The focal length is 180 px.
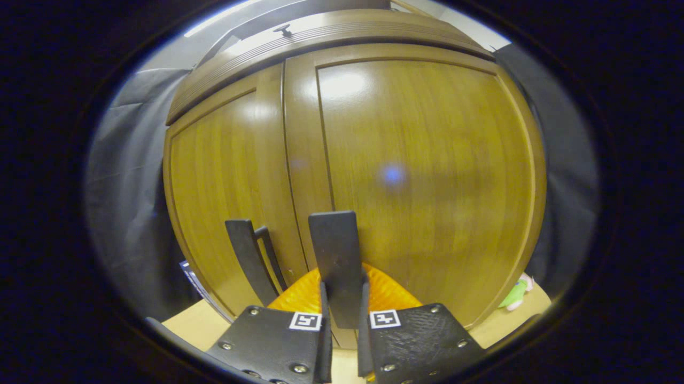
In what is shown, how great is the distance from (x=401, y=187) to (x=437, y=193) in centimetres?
3.3

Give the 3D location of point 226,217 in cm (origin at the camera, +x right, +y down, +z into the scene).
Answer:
(-13.3, 2.7, 16.1)

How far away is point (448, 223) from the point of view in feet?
0.433

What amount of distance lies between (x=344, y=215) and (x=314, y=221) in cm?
1.8

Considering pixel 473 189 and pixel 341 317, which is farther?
pixel 473 189

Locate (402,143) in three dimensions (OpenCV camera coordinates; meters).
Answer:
(0.047, -0.048, 0.125)

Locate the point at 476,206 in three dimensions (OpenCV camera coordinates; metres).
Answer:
(0.126, 0.011, 0.126)

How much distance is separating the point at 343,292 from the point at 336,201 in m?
0.080

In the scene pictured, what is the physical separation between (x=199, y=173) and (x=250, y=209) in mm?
98

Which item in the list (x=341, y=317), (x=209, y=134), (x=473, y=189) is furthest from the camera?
(x=209, y=134)

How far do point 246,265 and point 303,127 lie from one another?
149 mm

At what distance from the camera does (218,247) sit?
6.81 inches

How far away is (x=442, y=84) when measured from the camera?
11.3 centimetres

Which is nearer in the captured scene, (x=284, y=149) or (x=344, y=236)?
(x=344, y=236)

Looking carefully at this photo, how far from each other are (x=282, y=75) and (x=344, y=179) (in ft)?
0.445

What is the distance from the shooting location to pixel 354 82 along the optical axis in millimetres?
119

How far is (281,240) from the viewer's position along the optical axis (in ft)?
0.485

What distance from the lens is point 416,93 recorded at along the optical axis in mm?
116

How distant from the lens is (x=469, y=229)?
130 mm

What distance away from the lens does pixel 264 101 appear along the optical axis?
0.128m

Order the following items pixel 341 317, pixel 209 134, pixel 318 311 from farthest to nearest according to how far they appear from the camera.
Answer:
pixel 209 134 → pixel 341 317 → pixel 318 311

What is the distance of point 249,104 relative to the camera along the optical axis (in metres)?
0.135

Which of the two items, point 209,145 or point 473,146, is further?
point 209,145
